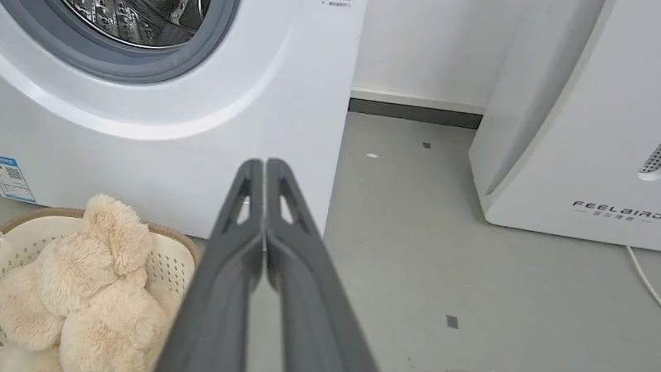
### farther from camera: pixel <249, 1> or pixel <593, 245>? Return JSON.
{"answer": "pixel <593, 245>"}

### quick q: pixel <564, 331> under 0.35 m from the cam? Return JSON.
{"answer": false}

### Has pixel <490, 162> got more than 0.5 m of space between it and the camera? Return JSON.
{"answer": true}

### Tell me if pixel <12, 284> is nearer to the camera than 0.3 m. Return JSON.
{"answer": false}

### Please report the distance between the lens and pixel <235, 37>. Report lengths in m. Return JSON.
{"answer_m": 0.444}

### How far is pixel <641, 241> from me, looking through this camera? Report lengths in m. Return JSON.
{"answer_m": 0.813}

